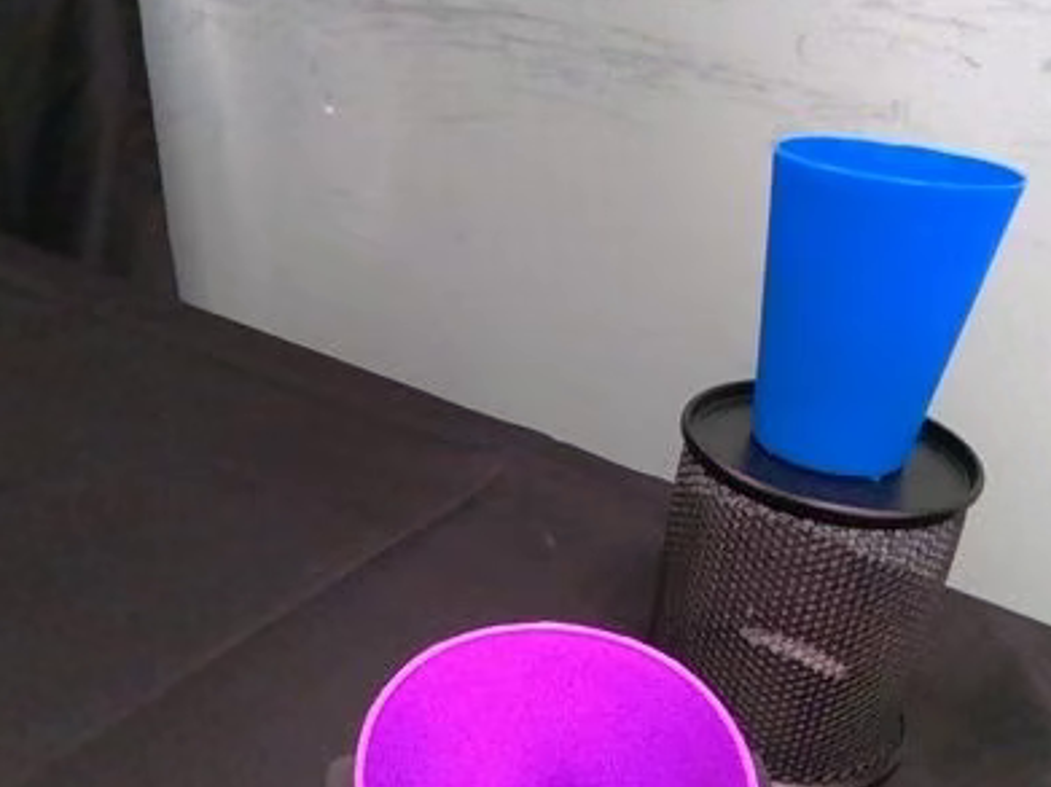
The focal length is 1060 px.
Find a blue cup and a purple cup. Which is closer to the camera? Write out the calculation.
Blue cup: pixel (885, 229), depth ~ 25.3 cm
Purple cup: pixel (557, 785), depth ~ 16.8 cm
Compare the depths: 16.8 < 25.3
Answer: purple cup
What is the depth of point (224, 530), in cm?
41.3
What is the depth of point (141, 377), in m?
0.536
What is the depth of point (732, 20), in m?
0.687
